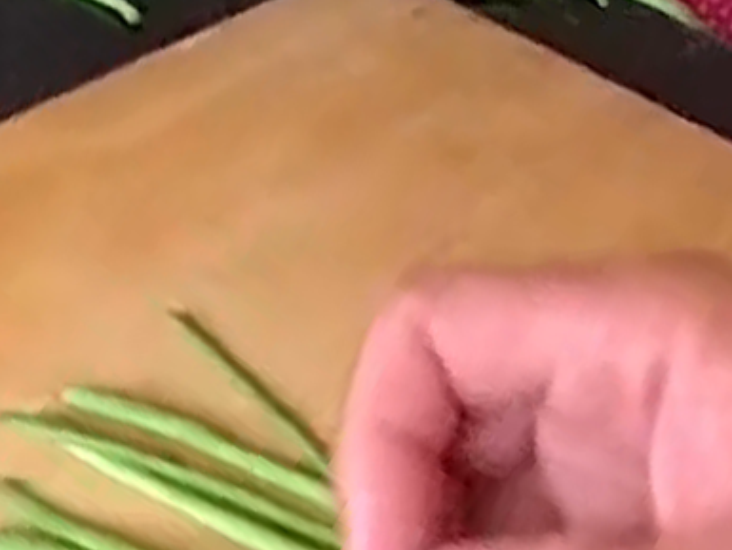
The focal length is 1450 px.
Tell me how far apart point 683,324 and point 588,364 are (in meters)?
0.017

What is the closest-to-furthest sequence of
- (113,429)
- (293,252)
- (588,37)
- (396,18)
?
(113,429)
(293,252)
(396,18)
(588,37)

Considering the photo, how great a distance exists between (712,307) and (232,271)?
36.0 centimetres

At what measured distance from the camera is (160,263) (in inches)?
22.61

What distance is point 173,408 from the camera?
533 millimetres

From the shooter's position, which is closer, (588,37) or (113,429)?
(113,429)

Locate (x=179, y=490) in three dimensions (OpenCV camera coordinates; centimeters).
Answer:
(-6.3, 7.3, 49.6)

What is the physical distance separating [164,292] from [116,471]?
0.089 meters

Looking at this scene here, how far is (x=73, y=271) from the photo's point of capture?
56.7 centimetres

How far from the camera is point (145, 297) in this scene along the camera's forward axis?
1.848ft

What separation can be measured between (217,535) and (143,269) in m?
0.132

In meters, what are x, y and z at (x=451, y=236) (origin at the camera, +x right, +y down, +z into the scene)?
(0.035, -0.016, 0.600)

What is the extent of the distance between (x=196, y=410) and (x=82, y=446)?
46 millimetres

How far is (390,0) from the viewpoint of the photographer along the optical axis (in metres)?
0.749

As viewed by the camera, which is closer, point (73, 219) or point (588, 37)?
point (73, 219)

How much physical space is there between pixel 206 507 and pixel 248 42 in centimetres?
28.5

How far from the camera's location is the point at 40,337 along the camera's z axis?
21.56 inches

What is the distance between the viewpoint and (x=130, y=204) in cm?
59.4

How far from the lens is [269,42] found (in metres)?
0.701

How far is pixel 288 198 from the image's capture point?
23.72 inches

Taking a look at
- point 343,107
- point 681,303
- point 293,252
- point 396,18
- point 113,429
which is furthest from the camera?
point 396,18

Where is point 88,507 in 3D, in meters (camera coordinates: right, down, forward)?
(-0.093, 0.078, 0.492)

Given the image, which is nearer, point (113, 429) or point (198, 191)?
point (113, 429)
